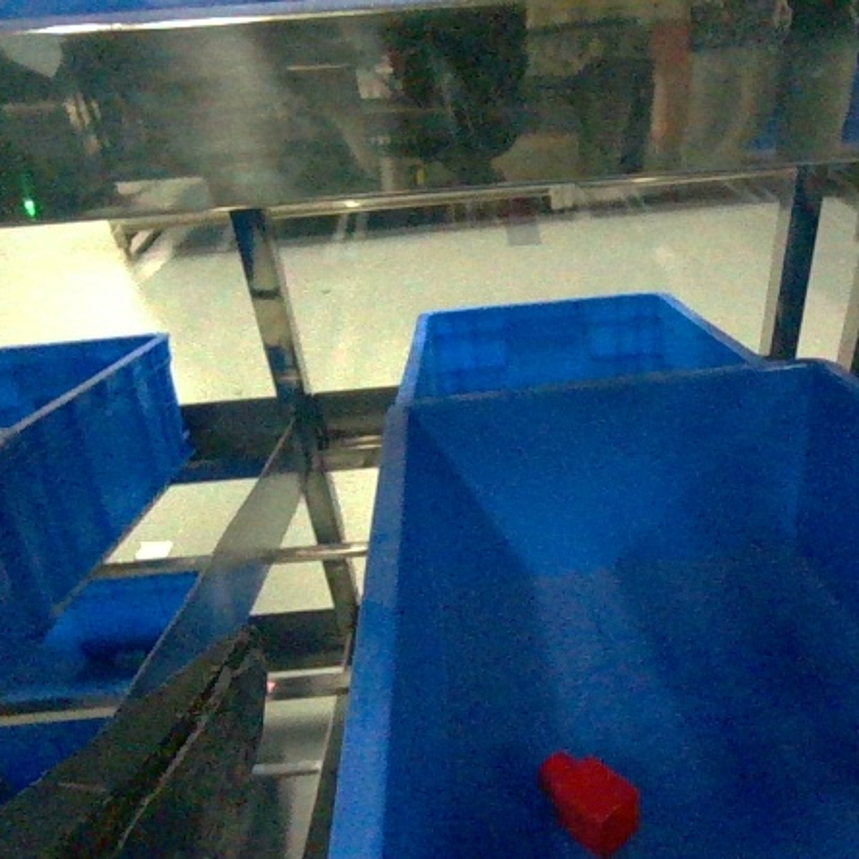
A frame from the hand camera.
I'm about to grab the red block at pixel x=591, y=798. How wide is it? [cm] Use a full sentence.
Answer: The estimated width of the red block at pixel x=591, y=798 is 4.1 cm.
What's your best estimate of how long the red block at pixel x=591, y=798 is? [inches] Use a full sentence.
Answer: The real-world length of the red block at pixel x=591, y=798 comes to approximately 2.4 in.
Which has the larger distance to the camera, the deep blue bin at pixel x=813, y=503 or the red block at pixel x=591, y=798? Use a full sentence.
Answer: Comparing how far the deep blue bin at pixel x=813, y=503 and the red block at pixel x=591, y=798 are from the camera, the farther is the deep blue bin.
